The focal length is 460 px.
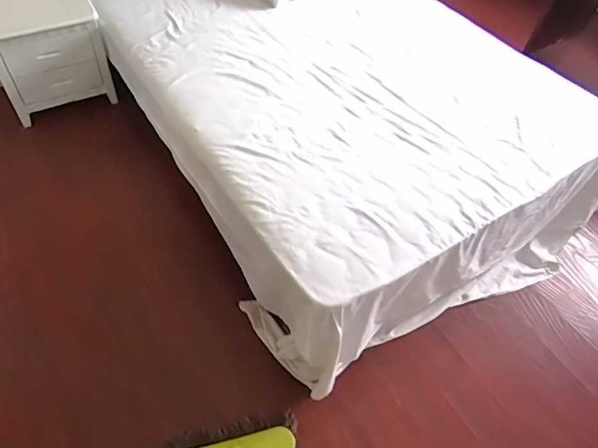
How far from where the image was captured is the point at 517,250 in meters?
1.772

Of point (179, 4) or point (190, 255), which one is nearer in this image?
point (190, 255)

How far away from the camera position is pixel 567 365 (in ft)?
5.355

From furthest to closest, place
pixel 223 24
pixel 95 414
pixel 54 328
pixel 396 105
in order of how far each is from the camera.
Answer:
pixel 223 24
pixel 396 105
pixel 54 328
pixel 95 414

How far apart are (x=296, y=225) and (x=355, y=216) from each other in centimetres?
17.8

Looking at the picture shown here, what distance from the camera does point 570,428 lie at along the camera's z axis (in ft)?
5.013

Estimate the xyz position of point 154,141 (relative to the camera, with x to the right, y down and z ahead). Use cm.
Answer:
(-67.9, -38.7, 211.0)

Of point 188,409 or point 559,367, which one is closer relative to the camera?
point 188,409

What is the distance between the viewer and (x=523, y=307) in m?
1.751

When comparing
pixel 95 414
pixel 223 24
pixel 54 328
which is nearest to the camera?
pixel 95 414

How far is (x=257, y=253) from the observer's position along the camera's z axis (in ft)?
4.519

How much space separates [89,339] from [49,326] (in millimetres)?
149

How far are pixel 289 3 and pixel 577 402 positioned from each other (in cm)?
183.6

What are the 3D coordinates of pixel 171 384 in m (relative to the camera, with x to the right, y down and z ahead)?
(-0.397, 0.493, 1.424)

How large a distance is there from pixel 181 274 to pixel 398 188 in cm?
81.4

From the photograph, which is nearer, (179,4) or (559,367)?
(559,367)

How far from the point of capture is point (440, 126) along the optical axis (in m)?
1.579

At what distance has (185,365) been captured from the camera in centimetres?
146.6

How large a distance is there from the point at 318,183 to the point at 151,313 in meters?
0.722

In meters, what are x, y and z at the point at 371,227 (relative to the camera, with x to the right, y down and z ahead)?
(0.204, 0.009, 1.334)

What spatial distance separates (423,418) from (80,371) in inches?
42.70

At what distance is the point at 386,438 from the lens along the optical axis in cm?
144.1

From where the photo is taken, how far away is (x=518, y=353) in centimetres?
164.5
